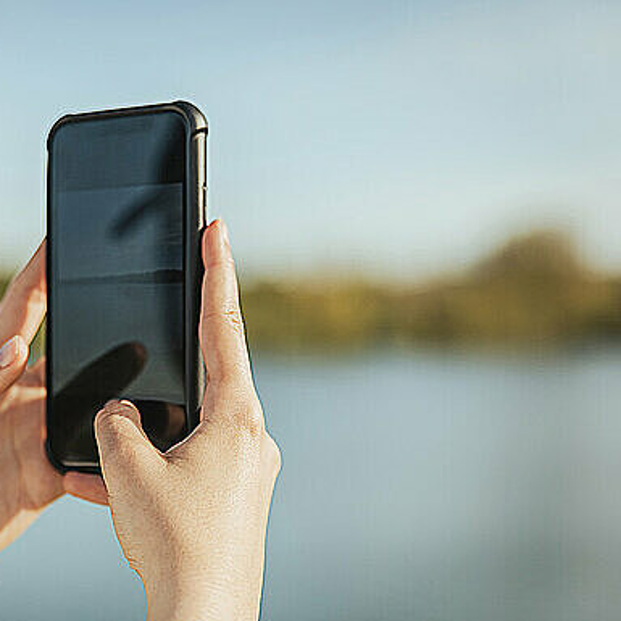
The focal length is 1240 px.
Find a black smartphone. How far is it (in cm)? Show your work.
Pixel: (125, 273)
Endpoints: (99, 470), (134, 108)
Apparent span = sqrt((134 - 99)^2 + (470 - 108)^2) = 364 px
True span: about 15.0 cm
Distance = focal length * true span / apparent span = 1240 * 15.0 / 364 = 51.1 cm
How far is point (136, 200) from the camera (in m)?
0.504
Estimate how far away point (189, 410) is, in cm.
49.4
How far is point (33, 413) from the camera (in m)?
0.566
